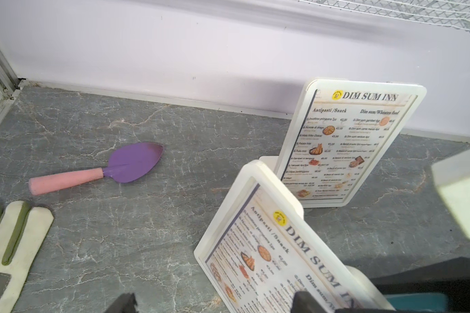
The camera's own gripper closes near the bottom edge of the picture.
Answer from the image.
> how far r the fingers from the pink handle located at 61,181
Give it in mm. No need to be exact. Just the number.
364
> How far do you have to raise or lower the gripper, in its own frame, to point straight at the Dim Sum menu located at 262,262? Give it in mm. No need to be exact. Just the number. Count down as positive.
100
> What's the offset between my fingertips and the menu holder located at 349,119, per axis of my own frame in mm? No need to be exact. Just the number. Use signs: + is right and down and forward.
[192, -10, 252]
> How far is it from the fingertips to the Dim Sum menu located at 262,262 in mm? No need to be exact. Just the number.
165
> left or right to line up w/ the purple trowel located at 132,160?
left
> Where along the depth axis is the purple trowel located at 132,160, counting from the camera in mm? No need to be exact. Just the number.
424
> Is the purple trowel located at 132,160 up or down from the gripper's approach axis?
down
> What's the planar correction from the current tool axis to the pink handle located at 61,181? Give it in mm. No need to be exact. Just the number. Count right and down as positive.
[-236, 85]
